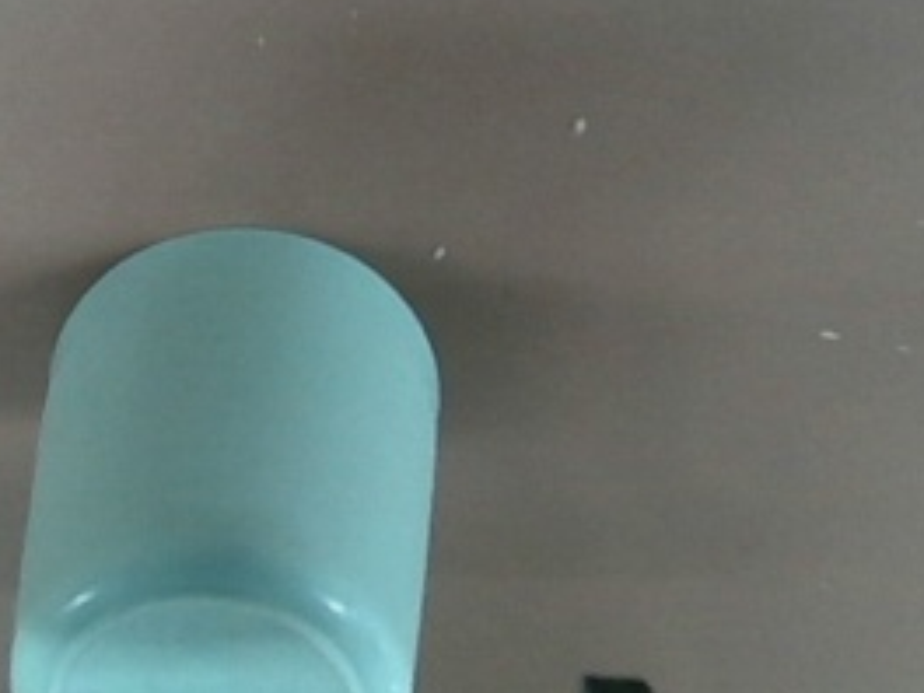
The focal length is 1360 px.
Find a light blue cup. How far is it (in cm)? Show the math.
Pixel: (239, 428)
Endpoints: (28, 515), (425, 561)
Size in pixels = sqrt((425 - 28)^2 + (561 - 515)^2) = 400 px
Real size: about 6.2 cm
Depth = focal length * real size / size in pixels = 1360 * 6.2 / 400 = 21.1 cm
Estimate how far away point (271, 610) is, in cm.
17.5
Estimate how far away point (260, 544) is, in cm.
18.4
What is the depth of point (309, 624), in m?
0.176
